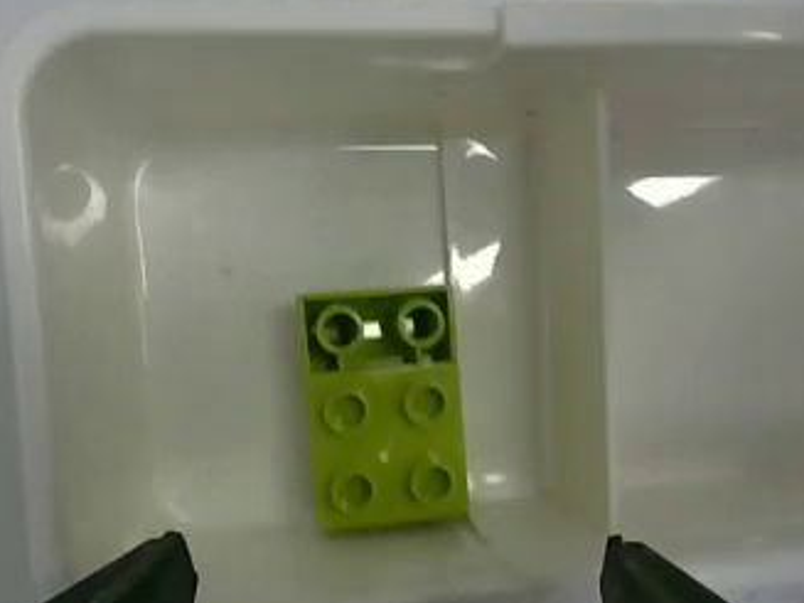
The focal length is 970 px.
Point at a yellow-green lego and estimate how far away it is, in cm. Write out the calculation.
Pixel: (389, 409)
Edges: (374, 290), (394, 528)
Span in the image = sqrt((394 - 374)^2 + (528 - 290)^2) = 239 px
Actual span: about 4.8 cm
Distance from the camera = focal length * actual span / span in the image = 970 * 4.8 / 239 = 19.5 cm
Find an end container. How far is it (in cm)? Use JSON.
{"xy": [109, 395], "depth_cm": 18.2}
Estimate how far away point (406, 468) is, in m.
0.196
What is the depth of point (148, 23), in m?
0.143
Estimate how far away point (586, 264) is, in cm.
19.8
